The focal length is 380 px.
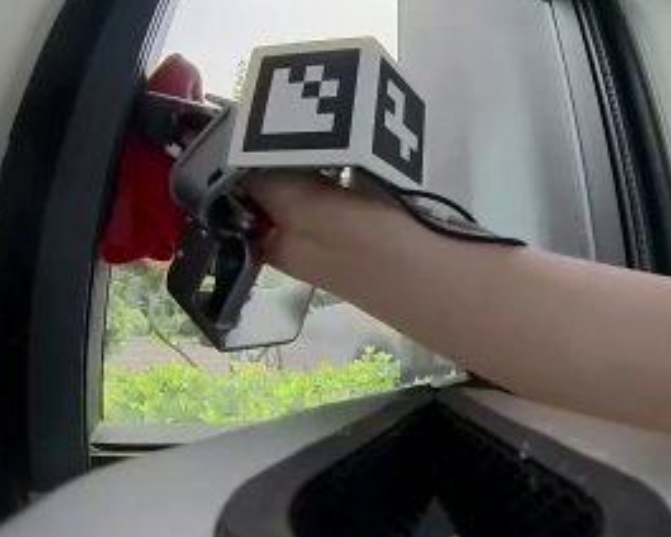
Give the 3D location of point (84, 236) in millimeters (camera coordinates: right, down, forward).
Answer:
(-135, -12, 197)

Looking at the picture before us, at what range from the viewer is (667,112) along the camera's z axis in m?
0.460

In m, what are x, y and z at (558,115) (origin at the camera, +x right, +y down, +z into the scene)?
(0.422, -0.289, 0.608)

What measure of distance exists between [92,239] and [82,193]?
25 millimetres

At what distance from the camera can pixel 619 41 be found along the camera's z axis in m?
0.500

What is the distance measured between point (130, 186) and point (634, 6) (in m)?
0.869

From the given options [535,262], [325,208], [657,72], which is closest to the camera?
[535,262]

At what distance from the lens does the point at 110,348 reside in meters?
0.279

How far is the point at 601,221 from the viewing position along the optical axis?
526 millimetres

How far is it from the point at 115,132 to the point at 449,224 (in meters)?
0.193

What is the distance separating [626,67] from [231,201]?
0.719 metres

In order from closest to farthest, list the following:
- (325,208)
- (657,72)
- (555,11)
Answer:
(325,208), (657,72), (555,11)

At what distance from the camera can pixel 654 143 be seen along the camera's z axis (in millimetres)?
468

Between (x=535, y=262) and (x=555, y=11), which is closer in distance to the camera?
(x=535, y=262)

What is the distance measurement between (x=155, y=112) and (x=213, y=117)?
0.058 metres

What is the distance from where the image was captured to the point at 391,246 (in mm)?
170

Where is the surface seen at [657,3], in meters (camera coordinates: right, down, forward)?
(0.586, -0.485, 0.439)

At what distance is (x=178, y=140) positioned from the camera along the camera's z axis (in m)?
0.215

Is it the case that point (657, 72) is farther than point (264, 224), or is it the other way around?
point (657, 72)

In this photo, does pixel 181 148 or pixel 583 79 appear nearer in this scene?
pixel 181 148

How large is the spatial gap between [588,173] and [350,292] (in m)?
0.575

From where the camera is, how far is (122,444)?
0.742ft

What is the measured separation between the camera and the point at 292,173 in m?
0.186
